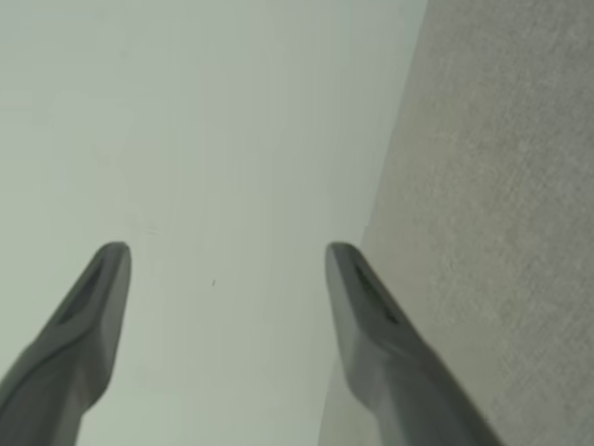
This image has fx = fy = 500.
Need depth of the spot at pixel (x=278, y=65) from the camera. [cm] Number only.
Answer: 57.3
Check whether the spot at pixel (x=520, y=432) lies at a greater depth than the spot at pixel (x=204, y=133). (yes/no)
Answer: no
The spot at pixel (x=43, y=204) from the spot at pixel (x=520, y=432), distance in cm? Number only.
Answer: 63.3
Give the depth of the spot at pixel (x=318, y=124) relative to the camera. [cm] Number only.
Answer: 62.3
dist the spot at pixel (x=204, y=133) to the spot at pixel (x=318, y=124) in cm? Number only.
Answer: 14.1
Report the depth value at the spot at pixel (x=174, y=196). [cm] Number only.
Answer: 66.5
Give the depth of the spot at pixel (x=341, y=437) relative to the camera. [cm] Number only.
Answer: 53.6
